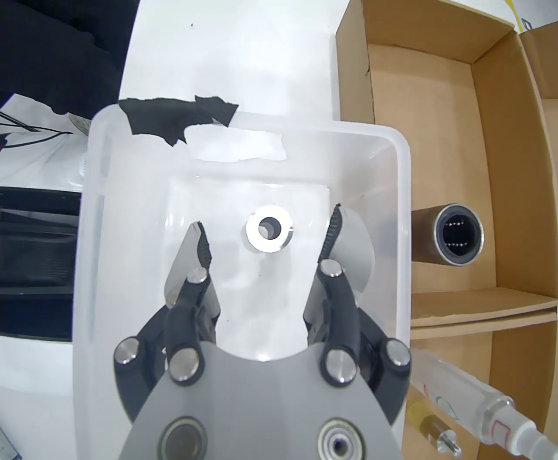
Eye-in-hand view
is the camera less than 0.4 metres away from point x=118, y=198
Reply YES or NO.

YES

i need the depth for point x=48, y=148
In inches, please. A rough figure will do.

16 inches

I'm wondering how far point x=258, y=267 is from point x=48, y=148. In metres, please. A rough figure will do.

0.53 metres

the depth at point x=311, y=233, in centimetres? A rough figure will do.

22 centimetres

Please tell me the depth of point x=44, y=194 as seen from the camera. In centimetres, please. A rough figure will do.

40 centimetres

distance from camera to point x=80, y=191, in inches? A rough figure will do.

16 inches

